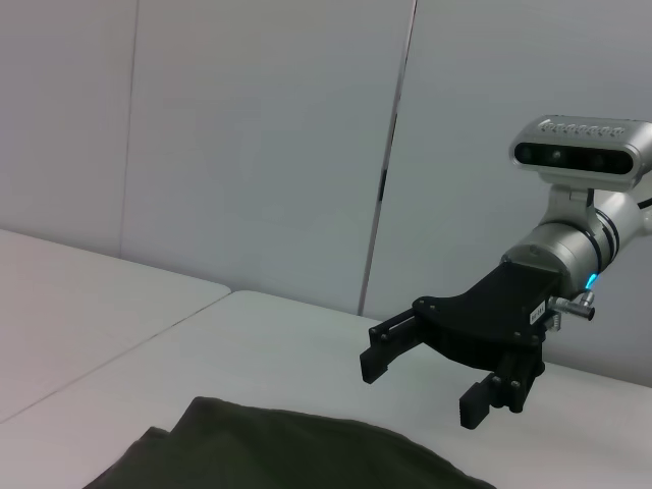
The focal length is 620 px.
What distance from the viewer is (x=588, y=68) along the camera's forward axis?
2.319 feet

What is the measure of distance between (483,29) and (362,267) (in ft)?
1.07

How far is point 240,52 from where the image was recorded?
2.673ft

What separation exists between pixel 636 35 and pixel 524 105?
0.14 m

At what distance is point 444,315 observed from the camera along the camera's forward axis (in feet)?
1.27

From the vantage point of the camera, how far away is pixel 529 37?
2.356 ft

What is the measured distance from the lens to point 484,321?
374 millimetres

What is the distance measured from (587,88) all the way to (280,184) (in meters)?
0.39

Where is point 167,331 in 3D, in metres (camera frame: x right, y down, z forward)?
(-0.165, 0.091, 0.680)

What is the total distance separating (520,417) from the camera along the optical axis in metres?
0.60

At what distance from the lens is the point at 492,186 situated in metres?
0.76

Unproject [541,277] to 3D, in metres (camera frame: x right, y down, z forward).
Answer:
(0.147, 0.020, 0.413)

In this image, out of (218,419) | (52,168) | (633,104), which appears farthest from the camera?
(52,168)

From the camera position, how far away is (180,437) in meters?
0.45

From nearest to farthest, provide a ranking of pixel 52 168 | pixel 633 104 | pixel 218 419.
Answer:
1. pixel 218 419
2. pixel 633 104
3. pixel 52 168

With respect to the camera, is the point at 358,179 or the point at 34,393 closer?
the point at 34,393

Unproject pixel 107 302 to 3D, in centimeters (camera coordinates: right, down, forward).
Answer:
(-25.0, 6.4, 73.9)

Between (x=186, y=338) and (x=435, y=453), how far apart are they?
11.92 inches

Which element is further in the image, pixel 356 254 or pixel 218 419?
pixel 356 254

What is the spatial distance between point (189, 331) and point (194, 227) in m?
0.23

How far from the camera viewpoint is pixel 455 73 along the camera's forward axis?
0.75 metres

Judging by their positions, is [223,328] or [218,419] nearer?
[218,419]

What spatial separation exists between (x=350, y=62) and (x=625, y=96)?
31.8 centimetres
